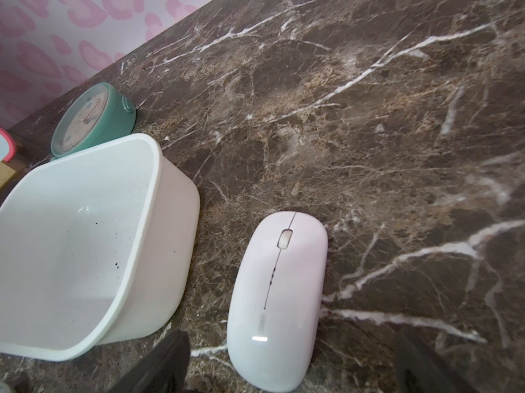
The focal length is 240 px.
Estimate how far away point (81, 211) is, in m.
0.31
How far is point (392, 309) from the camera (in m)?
0.15
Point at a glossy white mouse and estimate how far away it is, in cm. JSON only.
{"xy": [274, 308], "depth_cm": 14.3}
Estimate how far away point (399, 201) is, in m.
0.17
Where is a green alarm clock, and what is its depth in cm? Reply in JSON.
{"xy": [100, 118], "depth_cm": 31.7}
